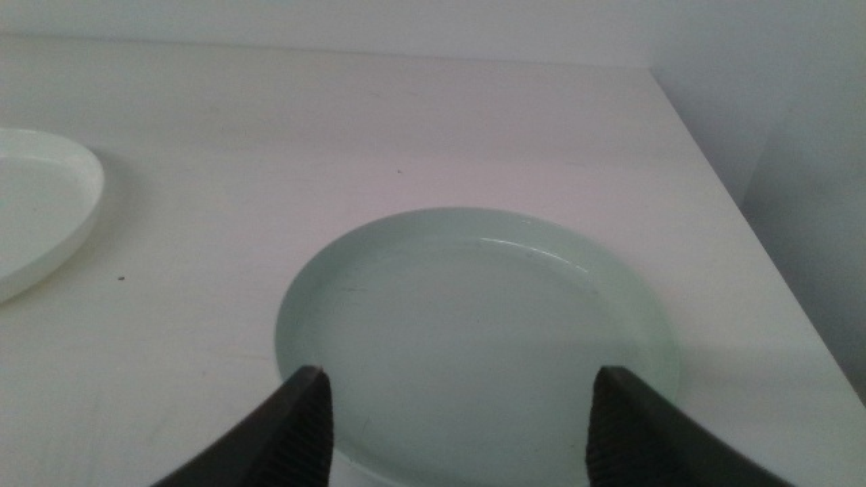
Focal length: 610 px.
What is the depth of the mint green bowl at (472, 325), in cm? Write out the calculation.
Physical size ~ 18.8 cm
Edges: (275, 347), (677, 347)
Size in the image = 677 - 275 = 402 px
Depth = focal length * physical size / size in the image = 610 * 18.8 / 402 = 28.5 cm
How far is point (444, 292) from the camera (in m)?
0.333
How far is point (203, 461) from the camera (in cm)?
7.9
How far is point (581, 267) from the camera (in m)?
0.350
